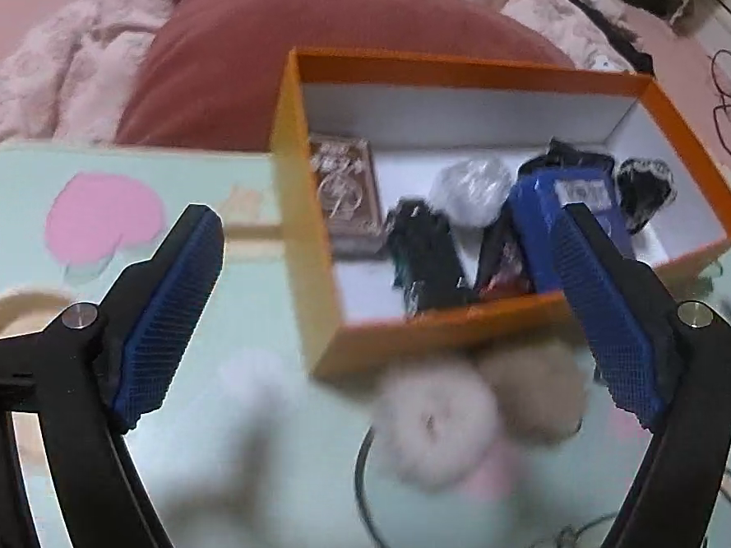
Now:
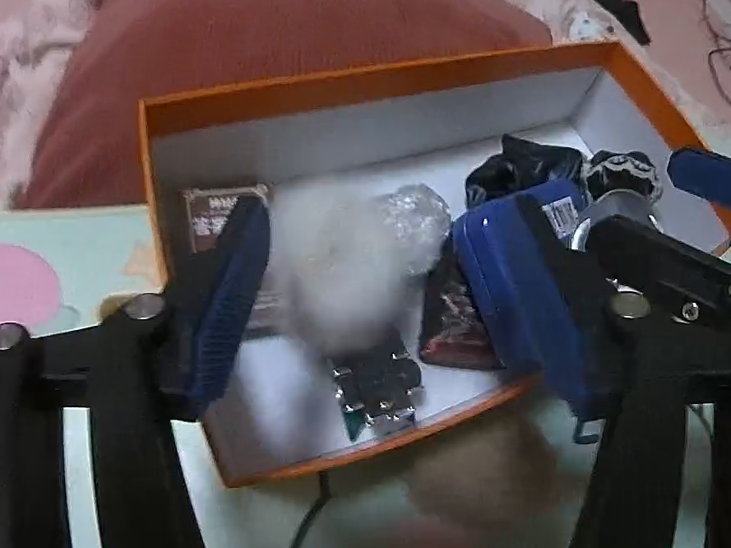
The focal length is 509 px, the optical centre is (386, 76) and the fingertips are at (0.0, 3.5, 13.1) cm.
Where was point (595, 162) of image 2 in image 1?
[625, 164]
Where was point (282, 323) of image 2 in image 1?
[373, 247]
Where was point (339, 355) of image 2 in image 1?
[420, 273]
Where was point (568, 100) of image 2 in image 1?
[606, 124]
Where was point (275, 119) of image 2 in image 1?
[378, 92]
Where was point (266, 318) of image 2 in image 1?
[362, 241]
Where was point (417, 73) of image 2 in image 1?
[488, 72]
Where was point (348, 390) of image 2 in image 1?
[422, 296]
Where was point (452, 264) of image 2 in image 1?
[508, 223]
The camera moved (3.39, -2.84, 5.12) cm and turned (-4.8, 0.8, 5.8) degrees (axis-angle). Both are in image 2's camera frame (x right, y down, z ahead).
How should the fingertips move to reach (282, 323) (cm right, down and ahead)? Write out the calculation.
In image 1: (373, 247)
Lens distortion: too large to triangulate
Depth by eye ≈ 16.1 cm
Right of the camera ≈ -3.7 cm
Down from the camera ≈ 8.7 cm
From the fingertips = (right, down, depth) − fingertips = (-3.7, 8.7, 16.1) − (0.0, 3.5, 13.1) = (-3.7, 5.2, 3.0) cm
Would the fingertips close on that exact spot? no
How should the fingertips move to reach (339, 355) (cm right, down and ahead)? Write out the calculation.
In image 1: (420, 273)
Lens distortion: too large to triangulate
Depth by eye ≈ 14.9 cm
Right of the camera ≈ -1.6 cm
Down from the camera ≈ 9.2 cm
From the fingertips = (right, down, depth) − fingertips = (-1.6, 9.2, 14.9) − (0.0, 3.5, 13.1) = (-1.6, 5.7, 1.8) cm
Would the fingertips close on that exact spot? no
